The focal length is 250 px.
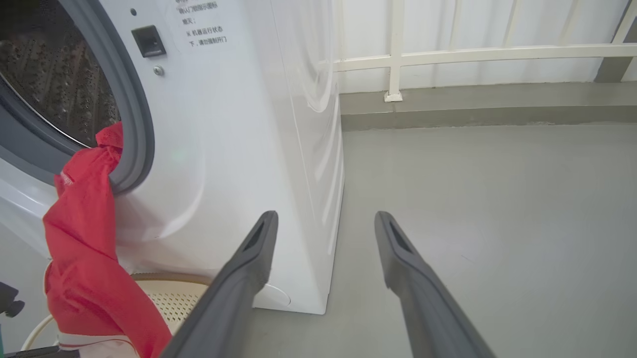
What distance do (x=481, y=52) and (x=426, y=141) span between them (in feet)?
1.469

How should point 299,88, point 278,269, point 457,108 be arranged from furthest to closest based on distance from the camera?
1. point 457,108
2. point 278,269
3. point 299,88

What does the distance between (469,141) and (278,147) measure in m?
0.932

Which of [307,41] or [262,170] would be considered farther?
[307,41]

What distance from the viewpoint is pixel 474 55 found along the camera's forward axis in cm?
97.9

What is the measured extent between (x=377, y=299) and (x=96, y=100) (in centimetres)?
79.0

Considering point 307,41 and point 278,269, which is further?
point 278,269

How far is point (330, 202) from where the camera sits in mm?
508

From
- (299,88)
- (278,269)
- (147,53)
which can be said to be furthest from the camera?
(278,269)

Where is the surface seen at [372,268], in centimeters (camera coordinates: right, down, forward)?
(12.4, 16.1, 55.6)

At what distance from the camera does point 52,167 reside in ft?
1.136

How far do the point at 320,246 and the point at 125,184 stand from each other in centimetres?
29.6

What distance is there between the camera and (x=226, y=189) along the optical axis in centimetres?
27.1

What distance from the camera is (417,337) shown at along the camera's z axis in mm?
67

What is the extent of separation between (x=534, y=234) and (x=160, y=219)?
0.785m

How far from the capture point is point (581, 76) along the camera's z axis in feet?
3.387

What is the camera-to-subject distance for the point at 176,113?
0.785ft

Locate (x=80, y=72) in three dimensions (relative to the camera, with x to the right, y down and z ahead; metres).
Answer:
(-0.547, -0.288, 0.529)

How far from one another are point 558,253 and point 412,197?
1.141 feet

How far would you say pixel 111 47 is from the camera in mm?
204

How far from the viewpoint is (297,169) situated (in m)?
0.274

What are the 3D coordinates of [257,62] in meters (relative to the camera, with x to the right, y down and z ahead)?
(-0.046, -0.102, 0.181)

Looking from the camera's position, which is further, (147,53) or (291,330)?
(291,330)
